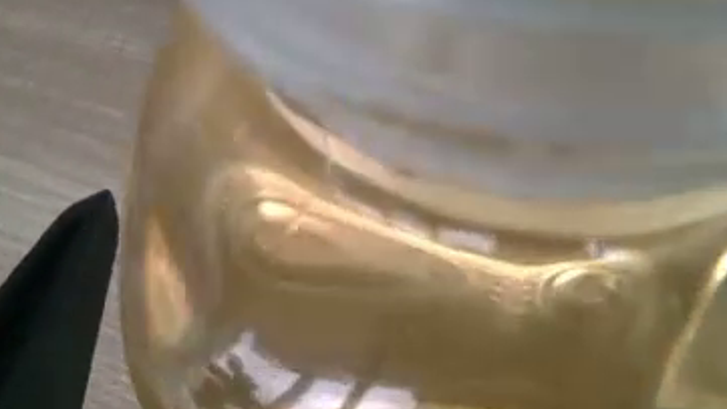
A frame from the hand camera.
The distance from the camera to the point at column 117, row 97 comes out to 21.7 centimeters.
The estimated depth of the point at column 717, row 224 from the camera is 19.6 centimeters.
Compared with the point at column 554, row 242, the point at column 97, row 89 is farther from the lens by 3.1 centimeters.
